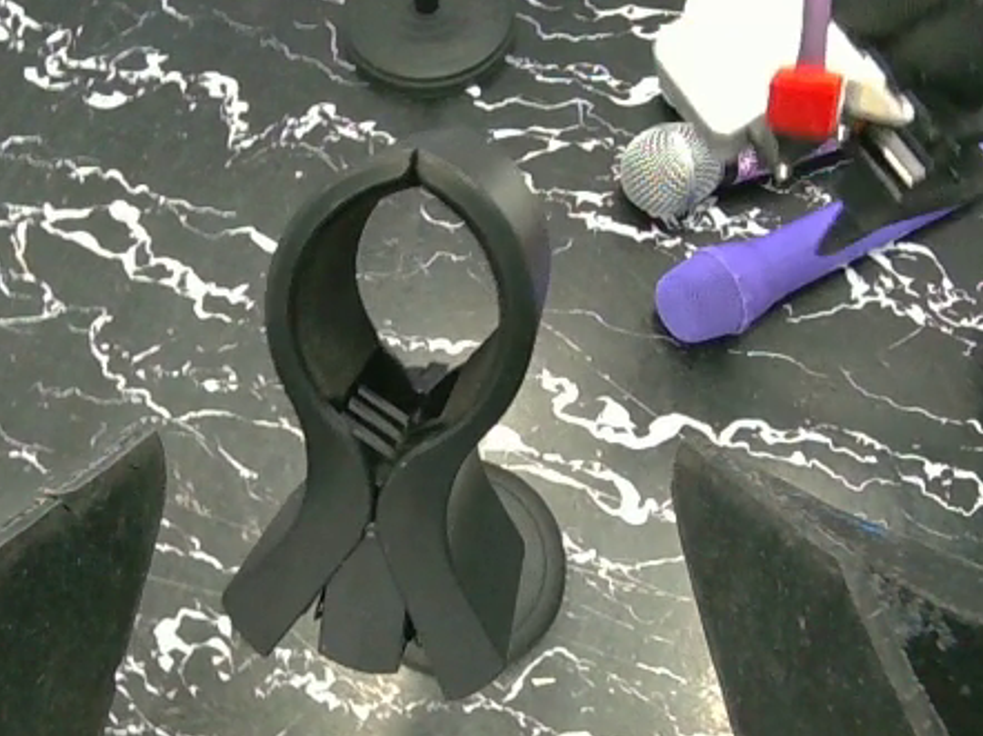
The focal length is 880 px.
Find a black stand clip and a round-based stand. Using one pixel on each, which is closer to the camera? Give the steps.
Black stand clip: pixel (423, 550), depth ≈ 15.1 cm
Round-based stand: pixel (403, 50), depth ≈ 55.2 cm
Comparison: 15.1 < 55.2
Closer to the camera: black stand clip
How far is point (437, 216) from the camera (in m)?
0.53
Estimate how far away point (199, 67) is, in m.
0.58
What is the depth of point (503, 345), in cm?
13.8
